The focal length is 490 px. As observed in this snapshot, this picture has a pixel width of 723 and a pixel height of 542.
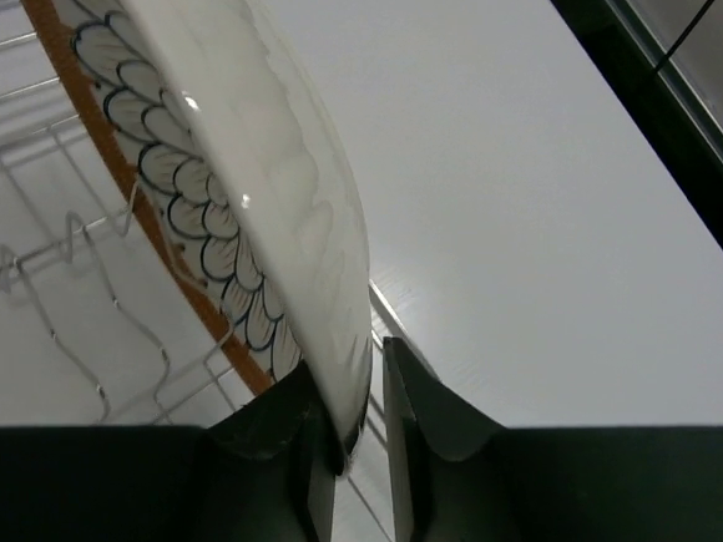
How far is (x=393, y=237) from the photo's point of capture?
1.135 feet

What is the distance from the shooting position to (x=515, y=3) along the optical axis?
17.79 inches

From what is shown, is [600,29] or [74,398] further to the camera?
[600,29]

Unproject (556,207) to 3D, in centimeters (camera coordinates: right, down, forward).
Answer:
(15.8, -5.2, 39.6)

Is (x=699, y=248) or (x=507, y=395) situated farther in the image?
(x=699, y=248)

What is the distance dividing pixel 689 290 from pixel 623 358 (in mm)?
102

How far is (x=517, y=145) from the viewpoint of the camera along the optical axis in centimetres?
40.3

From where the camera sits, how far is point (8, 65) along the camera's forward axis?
305mm

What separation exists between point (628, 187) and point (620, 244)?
5.9 centimetres

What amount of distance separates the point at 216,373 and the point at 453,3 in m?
0.366

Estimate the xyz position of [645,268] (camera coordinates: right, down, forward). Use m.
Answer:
(0.237, -0.002, 0.405)

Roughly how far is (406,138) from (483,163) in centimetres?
6.5

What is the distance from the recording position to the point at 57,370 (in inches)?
10.47

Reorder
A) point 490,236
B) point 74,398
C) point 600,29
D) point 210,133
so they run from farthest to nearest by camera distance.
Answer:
1. point 600,29
2. point 490,236
3. point 74,398
4. point 210,133

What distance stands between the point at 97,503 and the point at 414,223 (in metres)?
0.332

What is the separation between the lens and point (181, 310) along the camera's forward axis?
0.293 metres

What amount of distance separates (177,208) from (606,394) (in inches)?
12.74

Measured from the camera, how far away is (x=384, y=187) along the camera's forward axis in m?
0.356

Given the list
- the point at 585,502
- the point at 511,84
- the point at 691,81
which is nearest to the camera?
the point at 585,502

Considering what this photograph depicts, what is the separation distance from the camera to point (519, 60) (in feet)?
1.418

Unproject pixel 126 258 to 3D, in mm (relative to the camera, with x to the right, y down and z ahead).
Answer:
(-140, -7, 292)

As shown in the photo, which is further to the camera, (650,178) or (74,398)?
(650,178)

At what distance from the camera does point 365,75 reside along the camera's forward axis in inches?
14.97
